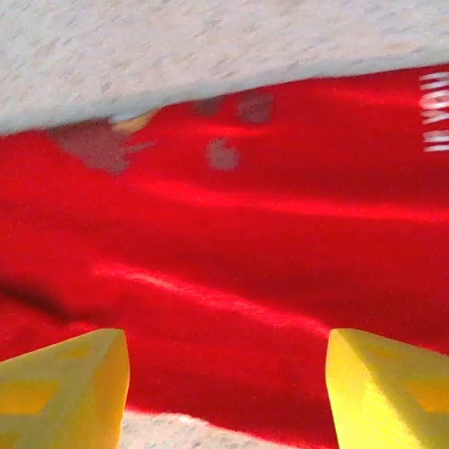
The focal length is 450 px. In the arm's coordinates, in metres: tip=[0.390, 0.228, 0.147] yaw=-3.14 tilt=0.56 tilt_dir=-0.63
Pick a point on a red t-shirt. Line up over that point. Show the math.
Red t-shirt: pixel (311, 236)
Spot straight below the gripper: (350, 222)
Error right in the image ≈ -0.018 m
Error up in the image ≈ -0.008 m
Image right, in the arm's axes = (cos(yaw), sin(yaw)) = (cos(-3.14), sin(-3.14)) = (-1.000, -0.002)
Image up, in the arm's axes = (-sin(yaw), cos(yaw)) = (0.002, -1.000)
Move = error right · image right + error up · image up = -0.018 · (-1.000, -0.002) + (-0.008) · (0.002, -1.000) = (0.018, 0.008) m
Target = tip + move = (0.390, 0.228) + (0.018, 0.008) = (0.408, 0.236) m
Length of the move = √(0.018² + 0.008²) = 0.01970 m
Lined up to begin with (within 0.02 m)? 0.01970 < 0.02, so yes
